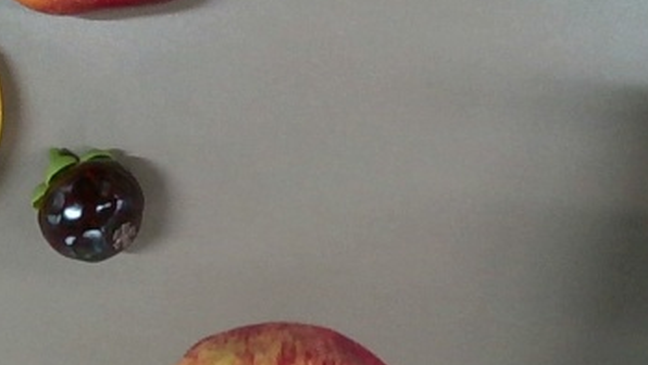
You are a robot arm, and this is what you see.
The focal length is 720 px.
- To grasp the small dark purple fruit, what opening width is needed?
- about 6.0 cm
